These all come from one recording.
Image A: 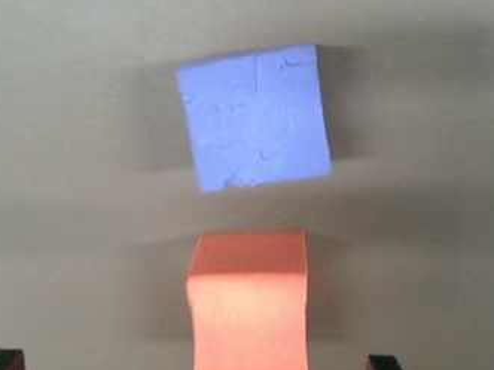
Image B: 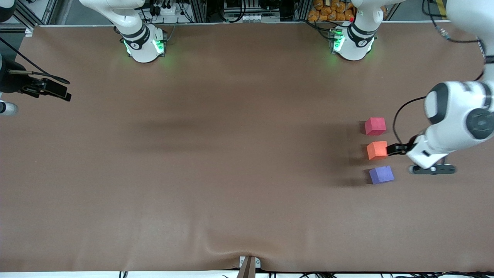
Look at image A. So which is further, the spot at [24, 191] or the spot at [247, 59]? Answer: spot at [24, 191]
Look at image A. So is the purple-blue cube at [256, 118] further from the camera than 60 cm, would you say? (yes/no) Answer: no
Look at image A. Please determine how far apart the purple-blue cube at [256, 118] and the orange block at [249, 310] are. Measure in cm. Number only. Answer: 9.6
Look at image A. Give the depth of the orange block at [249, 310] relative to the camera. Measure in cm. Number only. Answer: 28.7
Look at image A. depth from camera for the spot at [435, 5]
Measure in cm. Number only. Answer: 29.6
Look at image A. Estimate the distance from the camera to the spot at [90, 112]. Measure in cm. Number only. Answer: 32.2
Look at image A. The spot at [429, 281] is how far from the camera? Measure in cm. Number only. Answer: 33.7
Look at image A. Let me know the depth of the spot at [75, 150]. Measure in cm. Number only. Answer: 32.9
